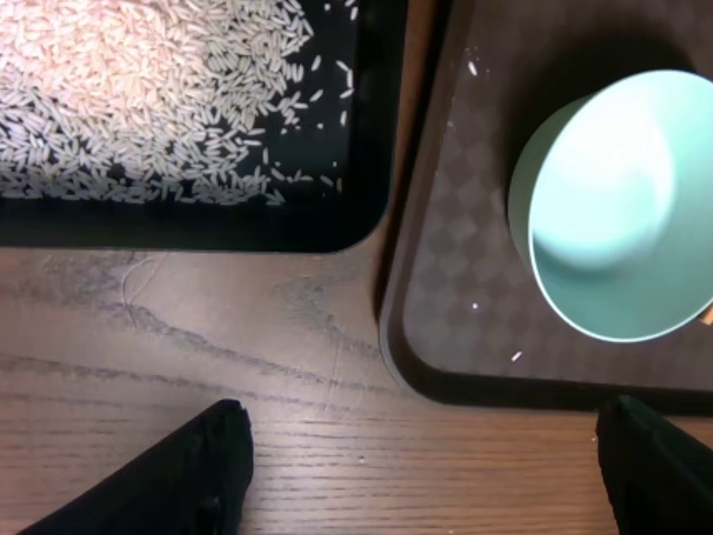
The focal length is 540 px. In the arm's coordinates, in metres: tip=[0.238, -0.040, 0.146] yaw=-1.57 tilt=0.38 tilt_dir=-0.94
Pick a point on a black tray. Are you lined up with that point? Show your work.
Black tray: pixel (314, 225)
Going straight down, the gripper lands at: (325, 261)
Gap right in the picture ≈ -0.001 m
Gap up in the picture ≈ 0.007 m
Picture right, in the arm's axes = (cos(yaw), sin(yaw)) = (cos(-1.57), sin(-1.57)) = (0.001, -1.000)
Picture up, in the arm's axes = (-sin(yaw), cos(yaw)) = (1.000, 0.001)
Move = gap right · picture right + gap up · picture up = -0.001 · (0.001, -1.000) + 0.007 · (1.000, 0.001) = (0.007, 0.001) m
Goal = tip + move = (0.238, -0.040) + (0.007, 0.001) = (0.245, -0.039) m
Distance to move = √(0.007² + 0.001²) = 0.007 m
Lined up (within 0.02 m)? 0.007 < 0.02, so yes
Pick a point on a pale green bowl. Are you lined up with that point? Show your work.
Pale green bowl: pixel (637, 175)
Going straight down, the gripper lands at: (325, 261)
Gap right in the picture ≈ 0.160 m
Gap up in the picture ≈ 0.022 m
Picture right, in the arm's axes = (cos(yaw), sin(yaw)) = (cos(-1.57), sin(-1.57)) = (0.001, -1.000)
Picture up, in the arm's axes = (-sin(yaw), cos(yaw)) = (1.000, 0.001)
Move = gap right · picture right + gap up · picture up = 0.160 · (0.001, -1.000) + 0.022 · (1.000, 0.001) = (0.022, -0.160) m
Goal = tip + move = (0.238, -0.040) + (0.022, -0.160) = (0.260, -0.200) m
Distance to move = √(0.022² + (-0.160)²) = 0.162 m
Lined up (within 0.02 m)? 0.162 ≥ 0.02, so no
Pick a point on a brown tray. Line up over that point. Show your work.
Brown tray: pixel (592, 9)
Going straight down, the gripper lands at: (325, 261)
Gap right in the picture ≈ 0.130 m
Gap up in the picture ≈ 0.099 m
Picture right, in the arm's axes = (cos(yaw), sin(yaw)) = (cos(-1.57), sin(-1.57)) = (0.001, -1.000)
Picture up, in the arm's axes = (-sin(yaw), cos(yaw)) = (1.000, 0.001)
Move = gap right · picture right + gap up · picture up = 0.130 · (0.001, -1.000) + 0.099 · (1.000, 0.001) = (0.099, -0.130) m
Goal = tip + move = (0.238, -0.040) + (0.099, -0.130) = (0.337, -0.170) m
Distance to move = √(0.099² + (-0.130)²) = 0.163 m
Lined up already (within 0.02 m)? 0.163 ≥ 0.02, so no
